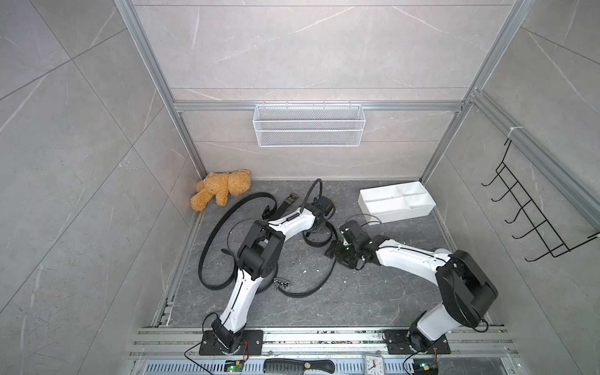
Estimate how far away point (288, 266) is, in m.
0.927
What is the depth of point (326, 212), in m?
0.840
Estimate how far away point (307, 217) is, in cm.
70.7
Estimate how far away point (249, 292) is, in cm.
60.9
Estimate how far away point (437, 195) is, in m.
1.188
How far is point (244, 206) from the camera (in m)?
1.122
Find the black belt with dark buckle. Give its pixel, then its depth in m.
(272, 213), 1.073 m
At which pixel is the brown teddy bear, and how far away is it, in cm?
(235, 183), 108.1 cm
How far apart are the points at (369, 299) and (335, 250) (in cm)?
23.8
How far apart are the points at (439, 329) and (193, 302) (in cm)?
79.8
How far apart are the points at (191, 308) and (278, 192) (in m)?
0.626
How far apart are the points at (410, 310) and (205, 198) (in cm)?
99.5
